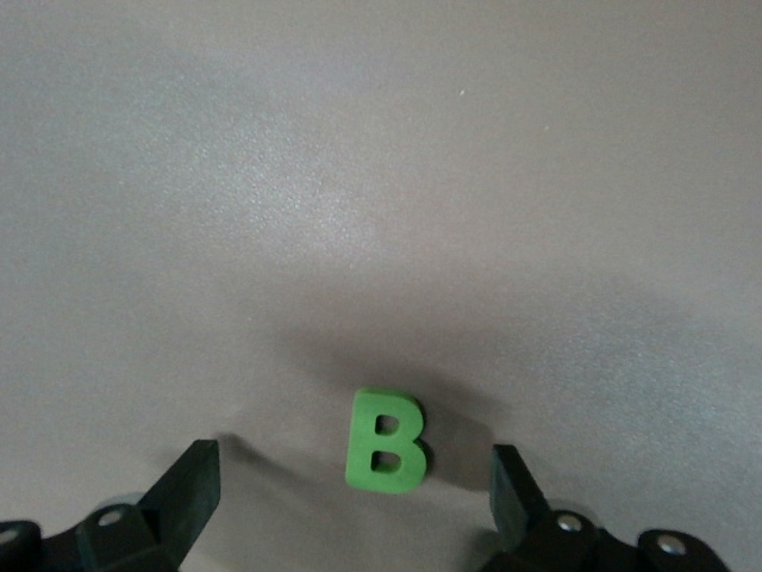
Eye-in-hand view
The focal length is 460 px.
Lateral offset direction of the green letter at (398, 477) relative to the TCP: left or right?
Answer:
right
